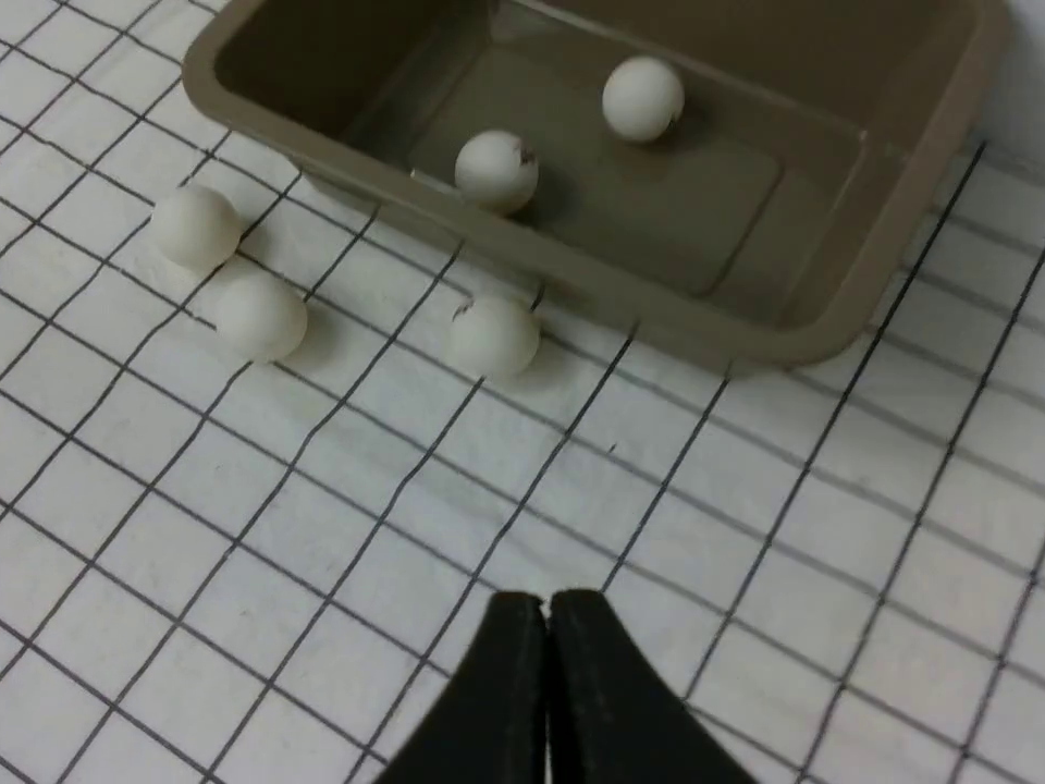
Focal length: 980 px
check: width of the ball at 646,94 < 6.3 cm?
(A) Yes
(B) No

(A) Yes

